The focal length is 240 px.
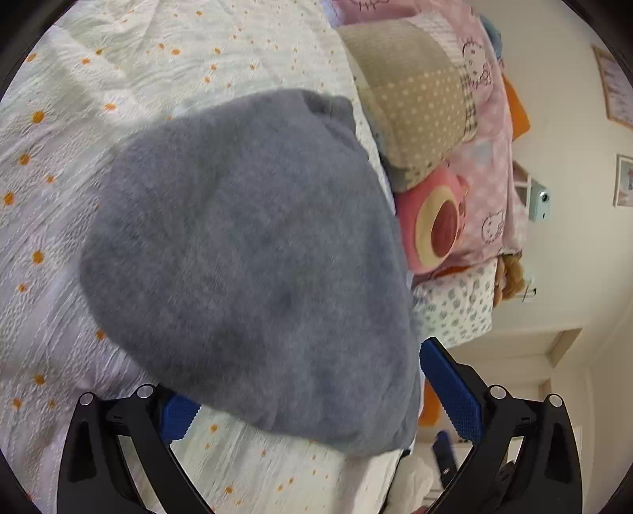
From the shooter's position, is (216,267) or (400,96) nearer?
(216,267)

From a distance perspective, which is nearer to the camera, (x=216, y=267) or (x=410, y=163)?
(x=216, y=267)

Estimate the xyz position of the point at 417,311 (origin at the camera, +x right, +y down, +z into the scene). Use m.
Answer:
(0.364, 0.139, 0.847)

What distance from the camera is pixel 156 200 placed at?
6.1cm

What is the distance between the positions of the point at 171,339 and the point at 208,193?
0.052 meters

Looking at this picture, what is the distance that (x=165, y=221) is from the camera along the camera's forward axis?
6.4 cm

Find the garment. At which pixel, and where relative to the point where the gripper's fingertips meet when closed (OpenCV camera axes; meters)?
[245, 257], offset (-0.029, -0.041, -0.037)

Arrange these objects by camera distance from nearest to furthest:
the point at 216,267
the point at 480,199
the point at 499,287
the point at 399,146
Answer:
the point at 216,267 → the point at 399,146 → the point at 480,199 → the point at 499,287

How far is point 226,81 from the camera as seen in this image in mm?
98

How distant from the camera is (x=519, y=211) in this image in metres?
0.733

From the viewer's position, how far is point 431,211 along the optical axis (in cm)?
54.8

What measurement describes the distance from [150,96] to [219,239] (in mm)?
72

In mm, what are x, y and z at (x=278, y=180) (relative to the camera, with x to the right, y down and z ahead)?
(-19, -43, 106)

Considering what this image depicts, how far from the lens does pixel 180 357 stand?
6.8 centimetres

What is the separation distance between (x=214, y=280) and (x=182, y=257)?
1.5 centimetres

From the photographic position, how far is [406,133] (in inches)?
15.34

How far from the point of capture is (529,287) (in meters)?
1.106
